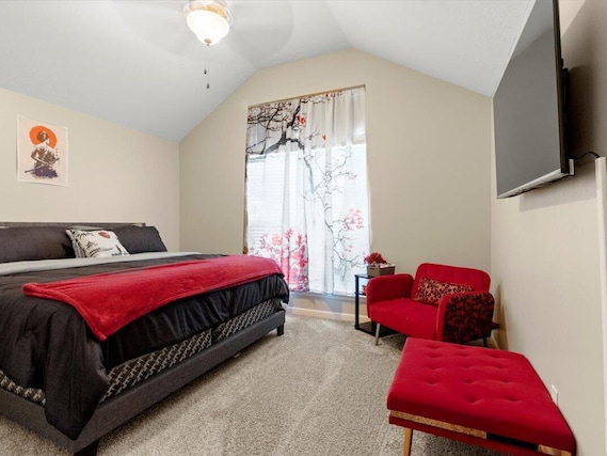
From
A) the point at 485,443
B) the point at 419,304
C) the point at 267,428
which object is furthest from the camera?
the point at 419,304

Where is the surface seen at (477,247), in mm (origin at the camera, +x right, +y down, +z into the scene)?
(1618, 179, 2881)

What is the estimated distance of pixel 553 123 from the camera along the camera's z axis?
1036 millimetres

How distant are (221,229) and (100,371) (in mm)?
2908

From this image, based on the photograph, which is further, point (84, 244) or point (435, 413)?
point (84, 244)

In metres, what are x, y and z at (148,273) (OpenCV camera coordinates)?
(-0.91, 0.27, 1.82)

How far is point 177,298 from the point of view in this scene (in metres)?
1.73

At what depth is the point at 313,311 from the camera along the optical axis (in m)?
3.62

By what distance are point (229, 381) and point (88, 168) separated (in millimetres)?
2728

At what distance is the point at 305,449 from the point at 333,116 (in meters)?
3.04

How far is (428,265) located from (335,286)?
3.49 ft

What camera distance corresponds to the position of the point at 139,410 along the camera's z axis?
5.05ft

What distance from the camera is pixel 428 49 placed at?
2506 millimetres

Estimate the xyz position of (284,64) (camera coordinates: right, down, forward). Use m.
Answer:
(-0.23, -1.97, 3.75)

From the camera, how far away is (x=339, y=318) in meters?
3.47

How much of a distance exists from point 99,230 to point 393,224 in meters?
2.88

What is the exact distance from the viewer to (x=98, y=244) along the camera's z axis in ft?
8.94

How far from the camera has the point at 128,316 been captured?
1.44m

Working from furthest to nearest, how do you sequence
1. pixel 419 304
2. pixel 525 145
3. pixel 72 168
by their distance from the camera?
pixel 72 168, pixel 419 304, pixel 525 145

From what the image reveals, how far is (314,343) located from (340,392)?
0.84 m

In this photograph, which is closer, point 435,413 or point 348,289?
point 435,413

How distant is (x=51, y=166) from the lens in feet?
9.79

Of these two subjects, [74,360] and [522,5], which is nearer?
[74,360]
